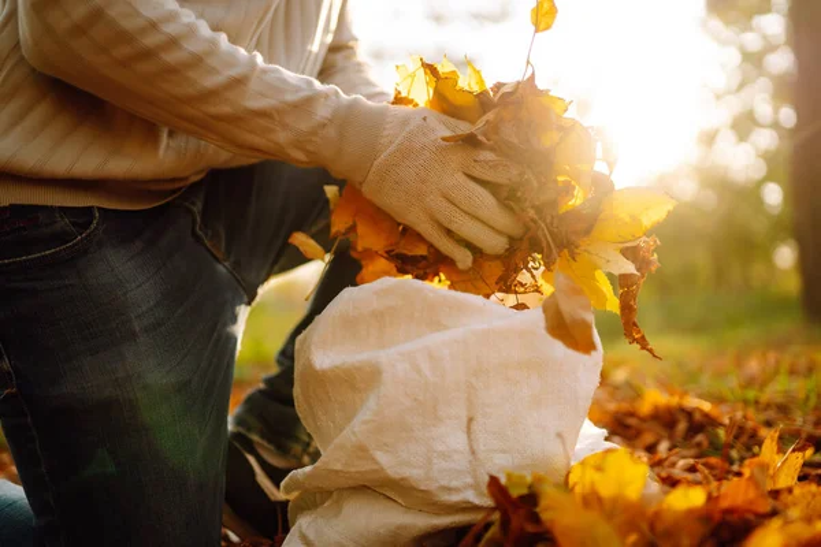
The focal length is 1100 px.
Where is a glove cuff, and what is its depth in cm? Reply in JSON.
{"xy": [353, 138], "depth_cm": 108.1}
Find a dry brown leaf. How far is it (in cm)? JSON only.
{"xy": [634, 289], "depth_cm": 105.7}
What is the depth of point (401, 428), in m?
0.970
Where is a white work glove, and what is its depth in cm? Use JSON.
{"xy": [431, 179], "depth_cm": 105.2}
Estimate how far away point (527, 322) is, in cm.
98.1
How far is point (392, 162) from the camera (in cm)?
105.9
